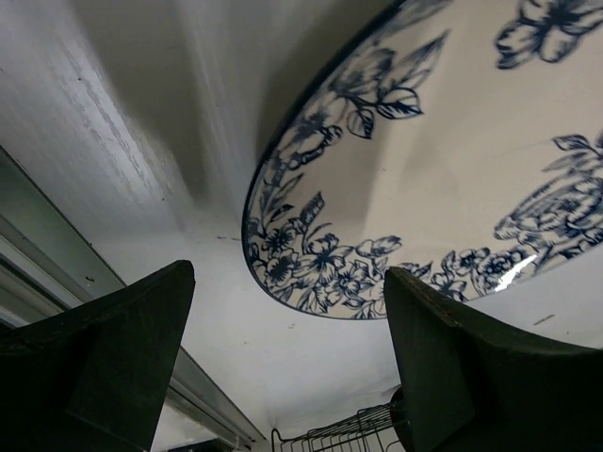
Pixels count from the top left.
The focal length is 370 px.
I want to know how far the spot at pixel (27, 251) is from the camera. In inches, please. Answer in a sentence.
Looking through the camera, the spot at pixel (27, 251) is about 6.2in away.
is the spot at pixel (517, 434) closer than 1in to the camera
No.
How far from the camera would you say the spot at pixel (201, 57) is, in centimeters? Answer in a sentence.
The z-distance from the camera to the spot at pixel (201, 57) is 10.4cm.
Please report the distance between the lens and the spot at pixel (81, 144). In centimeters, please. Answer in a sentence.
The spot at pixel (81, 144) appears at a camera distance of 11.9cm.
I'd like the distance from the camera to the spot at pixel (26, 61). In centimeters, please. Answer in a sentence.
The camera sees the spot at pixel (26, 61) at a depth of 9.6cm.
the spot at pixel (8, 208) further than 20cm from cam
No.
